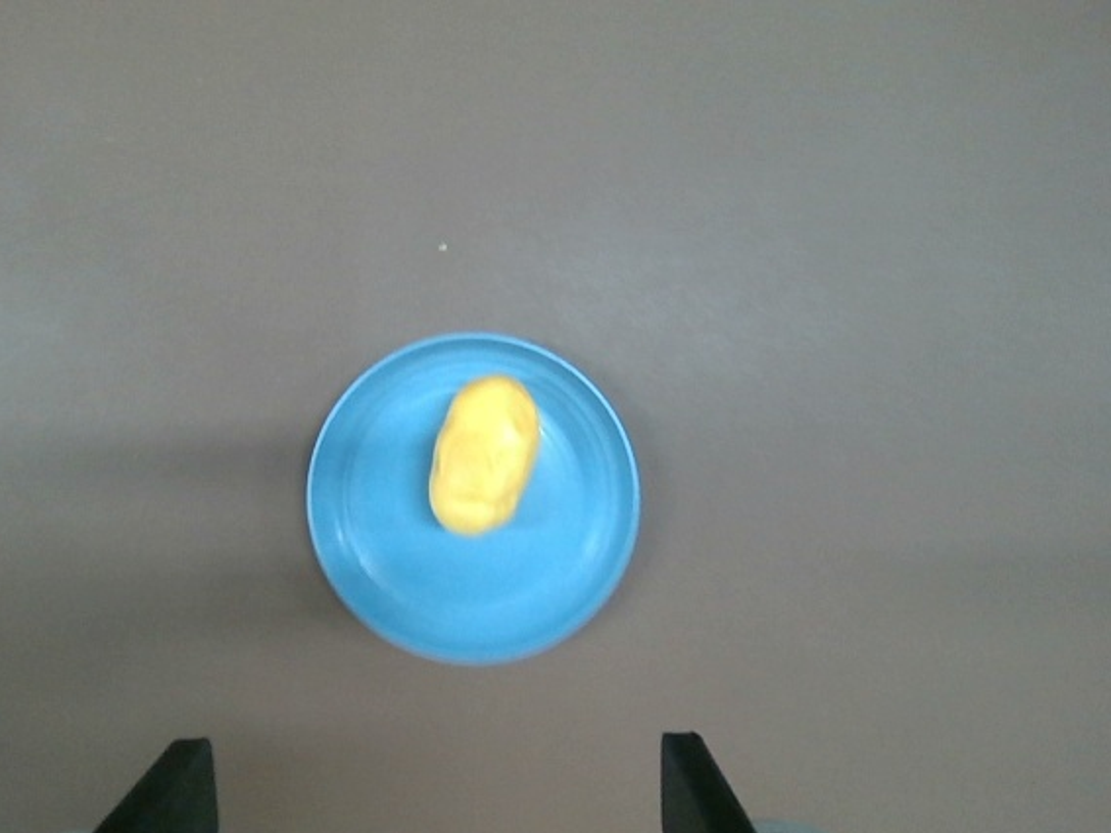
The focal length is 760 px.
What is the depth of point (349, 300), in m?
0.455
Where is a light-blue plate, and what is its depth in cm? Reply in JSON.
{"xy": [498, 596], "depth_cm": 46.8}
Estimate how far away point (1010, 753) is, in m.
0.484
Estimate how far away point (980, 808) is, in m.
0.489
